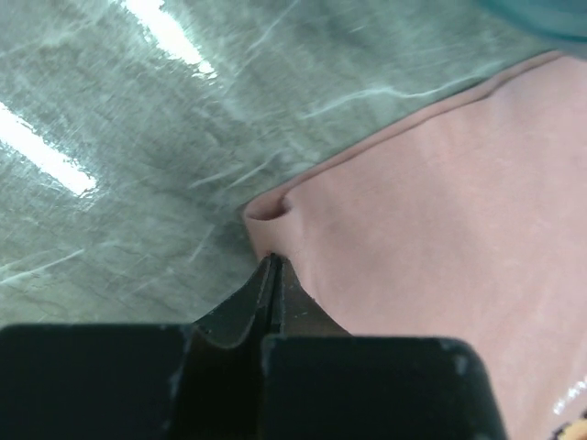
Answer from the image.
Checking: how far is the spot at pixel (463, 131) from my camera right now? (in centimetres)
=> I'd estimate 18.2 centimetres.
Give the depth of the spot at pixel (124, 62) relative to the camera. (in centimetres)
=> The depth is 12.6 centimetres.
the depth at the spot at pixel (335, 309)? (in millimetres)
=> I'd estimate 193 millimetres.
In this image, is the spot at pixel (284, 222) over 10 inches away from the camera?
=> No
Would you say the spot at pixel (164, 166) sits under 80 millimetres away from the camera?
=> No
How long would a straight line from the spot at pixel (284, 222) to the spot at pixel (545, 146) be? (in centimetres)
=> Straight line: 16.1 centimetres.
